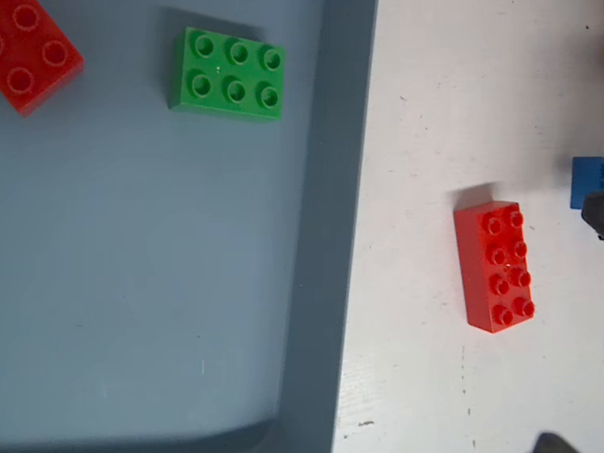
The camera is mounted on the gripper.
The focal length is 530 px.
Passing an item from the spot of the green six-stud plastic brick @ (229,74) to the spot of the red six-stud plastic brick @ (7,34), which image direction does it move: left or right?
Options: right | left
Answer: left
If you counted objects on each side of the photo's vertical midline, which side's count, left or right, would leave out the red six-stud plastic brick @ (7,34)?
Options: left | right
Answer: right
